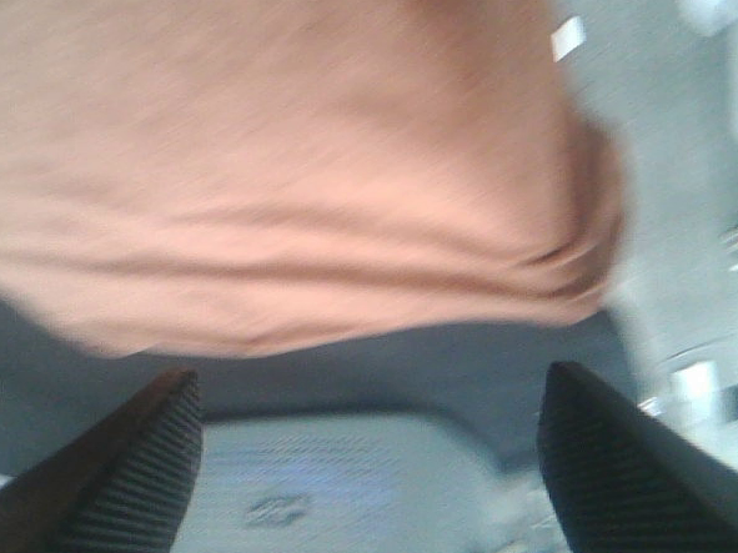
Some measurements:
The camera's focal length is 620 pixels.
- At what distance from the camera does pixel column 86, row 362 appear?
- From the lens, pixel column 86, row 362 is about 59.4 cm away.
- How far away from the viewer does pixel column 120, row 196 sit?
- Seen from the camera, pixel column 120, row 196 lies at a depth of 36.6 cm.
- Distance of pixel column 381, row 265 from the lens?
- Relative to the camera, pixel column 381, row 265 sits at a depth of 40.4 cm.
- Give the depth of pixel column 570, row 177 relative to the camera.
- The distance from the camera to pixel column 570, row 177 comes out to 32.2 cm.
- Please report the distance between the lens and pixel column 364, row 106.
- Seen from the camera, pixel column 364, row 106 lies at a depth of 28.8 cm.
- Range to pixel column 330, row 220?
- From where the picture was taken, pixel column 330, row 220 is about 36.7 cm away.
- I need to know if pixel column 90, row 186 is closer than 26 cm to the camera. Reply YES or NO.
- NO.
